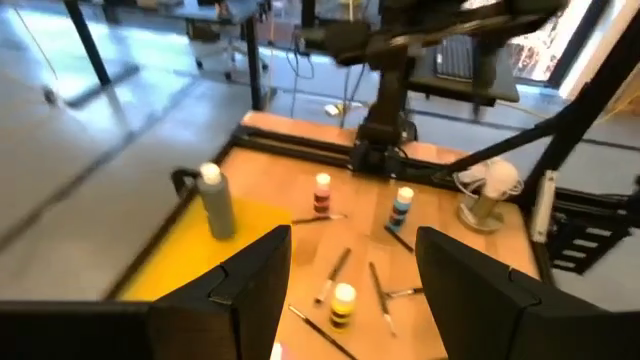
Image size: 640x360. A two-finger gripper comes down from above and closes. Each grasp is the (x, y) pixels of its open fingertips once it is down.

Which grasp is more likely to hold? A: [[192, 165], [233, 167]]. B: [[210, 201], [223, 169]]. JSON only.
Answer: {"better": "B", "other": "misses"}

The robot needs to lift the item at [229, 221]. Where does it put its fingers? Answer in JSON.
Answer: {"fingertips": [[190, 182], [234, 185]]}

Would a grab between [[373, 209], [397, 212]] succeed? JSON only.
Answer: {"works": false, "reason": "misses"}

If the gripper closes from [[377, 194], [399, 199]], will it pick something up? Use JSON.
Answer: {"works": false, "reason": "finger_hits_object"}

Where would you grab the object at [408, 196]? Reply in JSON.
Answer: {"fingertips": [[390, 200], [414, 208]]}

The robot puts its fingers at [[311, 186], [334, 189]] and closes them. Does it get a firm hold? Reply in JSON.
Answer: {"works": true}

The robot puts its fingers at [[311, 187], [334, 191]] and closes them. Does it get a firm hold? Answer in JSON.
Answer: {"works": true}

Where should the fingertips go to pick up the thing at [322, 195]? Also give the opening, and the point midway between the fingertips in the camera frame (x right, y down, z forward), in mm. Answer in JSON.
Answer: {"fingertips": [[308, 189], [336, 190]], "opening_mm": 56, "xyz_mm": [-1, 13, 653]}

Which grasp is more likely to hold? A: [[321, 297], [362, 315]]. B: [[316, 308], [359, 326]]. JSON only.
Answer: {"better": "A", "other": "slips"}

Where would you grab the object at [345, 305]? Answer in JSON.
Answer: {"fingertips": [[325, 298], [359, 307]]}

